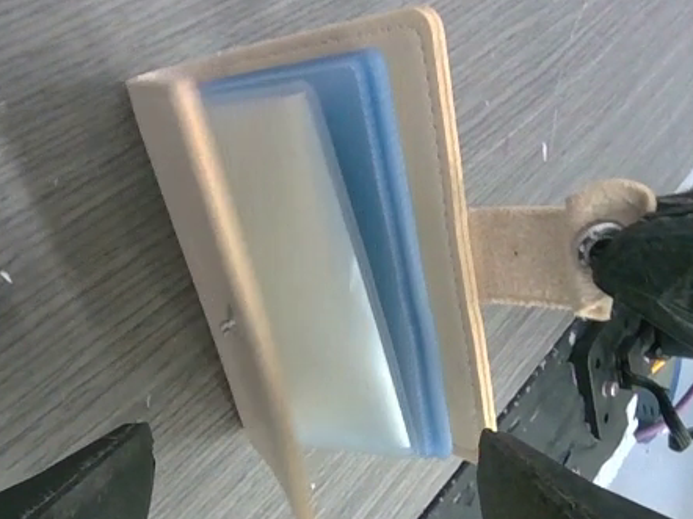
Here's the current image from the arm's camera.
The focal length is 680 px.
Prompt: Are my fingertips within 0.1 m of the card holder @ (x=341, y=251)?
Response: Yes

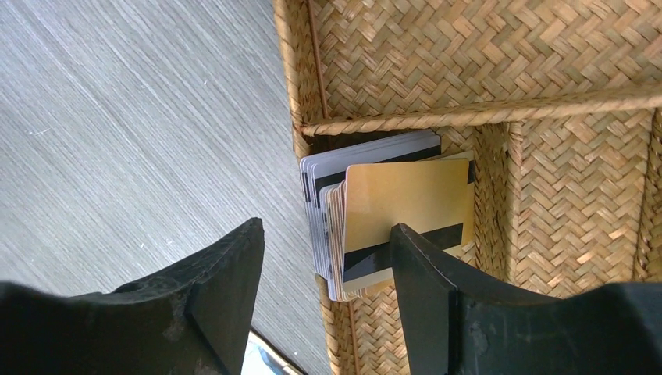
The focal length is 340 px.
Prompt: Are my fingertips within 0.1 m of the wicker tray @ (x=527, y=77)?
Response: No

